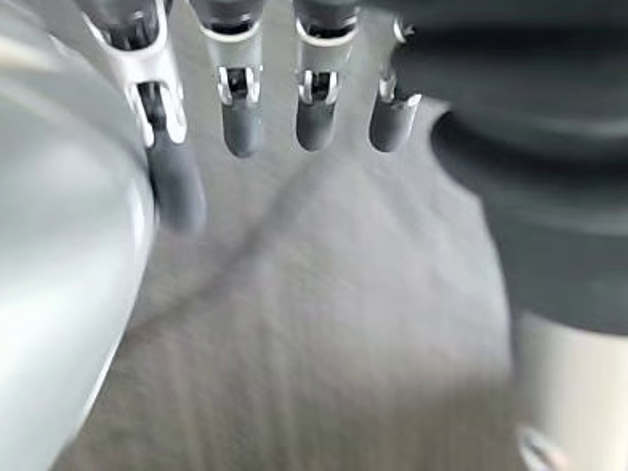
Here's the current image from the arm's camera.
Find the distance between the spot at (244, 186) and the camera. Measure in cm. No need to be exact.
Approximately 73 cm

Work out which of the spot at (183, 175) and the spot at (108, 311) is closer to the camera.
The spot at (108, 311)

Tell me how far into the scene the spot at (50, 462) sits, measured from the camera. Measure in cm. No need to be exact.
Approximately 11 cm

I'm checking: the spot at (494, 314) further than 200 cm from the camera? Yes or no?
No

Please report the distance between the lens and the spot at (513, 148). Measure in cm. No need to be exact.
Approximately 6 cm

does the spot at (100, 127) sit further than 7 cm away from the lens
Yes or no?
Yes

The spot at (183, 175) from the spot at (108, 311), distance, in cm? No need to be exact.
Approximately 8 cm

